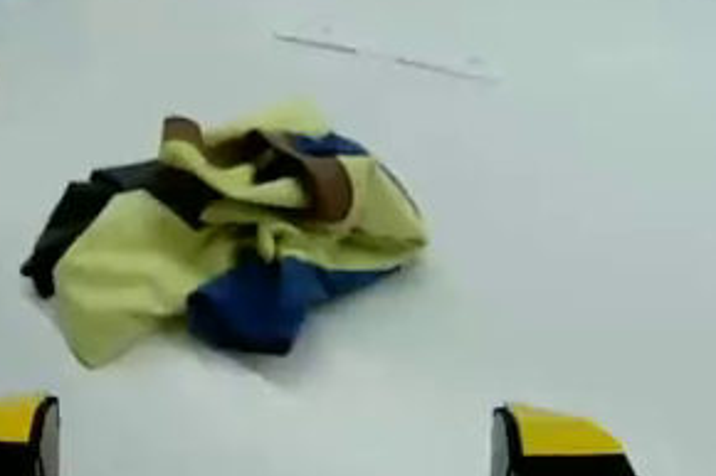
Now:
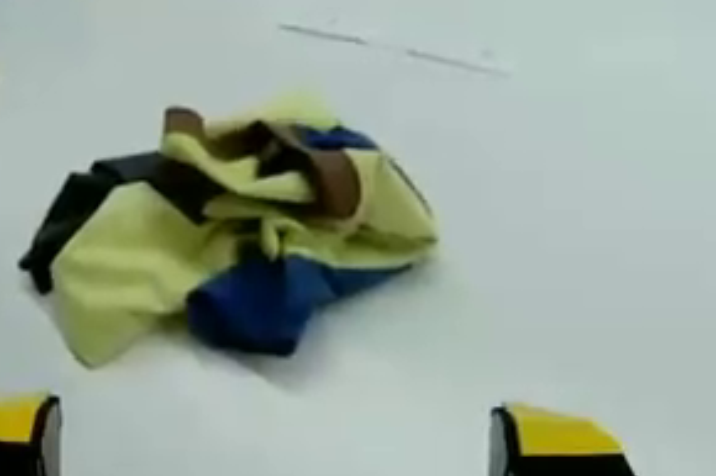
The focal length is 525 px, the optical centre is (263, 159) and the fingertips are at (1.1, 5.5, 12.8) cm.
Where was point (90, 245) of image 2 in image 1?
[91, 250]
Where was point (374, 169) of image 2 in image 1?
[365, 175]
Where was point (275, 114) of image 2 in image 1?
[270, 122]
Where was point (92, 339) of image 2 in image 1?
[93, 340]
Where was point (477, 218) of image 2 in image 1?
[470, 221]
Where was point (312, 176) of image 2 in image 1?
[306, 182]
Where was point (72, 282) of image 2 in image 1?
[73, 286]
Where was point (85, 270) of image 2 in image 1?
[86, 273]
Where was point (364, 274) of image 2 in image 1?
[355, 276]
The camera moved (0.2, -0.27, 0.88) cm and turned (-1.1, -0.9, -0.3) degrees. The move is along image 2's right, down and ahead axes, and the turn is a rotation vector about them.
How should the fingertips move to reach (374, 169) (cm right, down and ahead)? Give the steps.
Match in image 1: (365, 175)
Lens distortion: small
With the camera's turn undone = (365, 175) rotated by (1.1, 0.9, 0.3) degrees = (373, 166)
Shift in y = 166 - 169 = -3 px, too small to triangulate
Depth by eye ~ 27.1 cm
Right of the camera = (x - centre x) * depth / focal length = (374 - 263) * 27.1 / 525 = 5.7 cm
Down from the camera = (y - centre y) * depth / focal length = (169 - 159) * 27.1 / 525 = 0.5 cm
Offset = (right, down, depth) - fingertips = (5.7, 0.5, 27.1) - (1.1, 5.5, 12.8) = (4.6, -5.0, 14.3) cm
Between the fingers? no
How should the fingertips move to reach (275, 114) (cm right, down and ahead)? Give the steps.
Match in image 1: (270, 122)
Lens distortion: small
With the camera's turn undone = (270, 122) rotated by (1.1, 0.9, 0.3) degrees = (278, 112)
Shift in x = 278 - 275 = 3 px, too small to triangulate
Depth by eye ~ 32.3 cm
Right of the camera = (x - centre x) * depth / focal length = (275 - 263) * 32.3 / 525 = 0.7 cm
Down from the camera = (y - centre y) * depth / focal length = (114 - 159) * 32.3 / 525 = -2.8 cm
Offset = (right, down, depth) - fingertips = (0.7, -2.8, 32.3) - (1.1, 5.5, 12.8) = (-0.4, -8.3, 19.5) cm
Between the fingers? no
